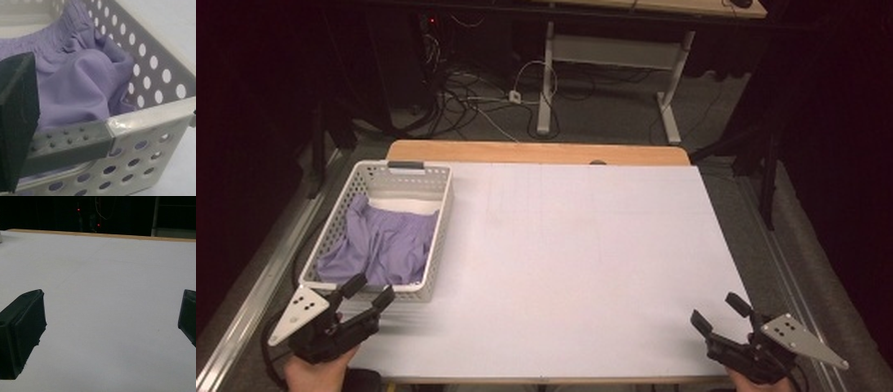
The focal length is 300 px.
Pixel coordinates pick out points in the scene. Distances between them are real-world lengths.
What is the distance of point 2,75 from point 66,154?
0.037 metres

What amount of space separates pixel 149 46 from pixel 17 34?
0.189 m

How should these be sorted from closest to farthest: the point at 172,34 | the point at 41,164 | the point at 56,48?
the point at 41,164
the point at 56,48
the point at 172,34

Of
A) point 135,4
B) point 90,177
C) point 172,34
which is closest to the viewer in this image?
point 90,177

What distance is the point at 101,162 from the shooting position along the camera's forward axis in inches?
5.84

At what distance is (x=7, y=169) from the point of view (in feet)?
0.253

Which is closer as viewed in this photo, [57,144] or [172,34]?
[57,144]

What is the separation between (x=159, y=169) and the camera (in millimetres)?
182

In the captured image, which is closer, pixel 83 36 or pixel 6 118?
pixel 6 118

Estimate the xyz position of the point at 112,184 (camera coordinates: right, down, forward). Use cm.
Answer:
(0.8, 5.0, 17.1)

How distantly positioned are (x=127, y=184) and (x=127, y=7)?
123 millimetres

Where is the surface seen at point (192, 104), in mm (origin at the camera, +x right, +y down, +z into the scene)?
(43, 3, 134)

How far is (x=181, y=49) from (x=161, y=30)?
0.050 m

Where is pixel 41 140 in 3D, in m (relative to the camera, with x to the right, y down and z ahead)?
(-0.019, 0.015, 0.103)

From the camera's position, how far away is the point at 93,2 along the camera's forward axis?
256 mm

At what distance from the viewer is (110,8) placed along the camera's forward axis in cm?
22.9

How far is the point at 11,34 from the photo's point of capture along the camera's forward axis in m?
0.326

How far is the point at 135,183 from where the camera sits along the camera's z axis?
181 millimetres

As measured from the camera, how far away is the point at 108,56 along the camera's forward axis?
0.223 m

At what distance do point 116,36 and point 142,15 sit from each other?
0.212 metres

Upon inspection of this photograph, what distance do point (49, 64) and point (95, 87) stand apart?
7.7 cm

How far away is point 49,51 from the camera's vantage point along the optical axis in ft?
0.873

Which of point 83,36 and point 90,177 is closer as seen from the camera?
point 90,177
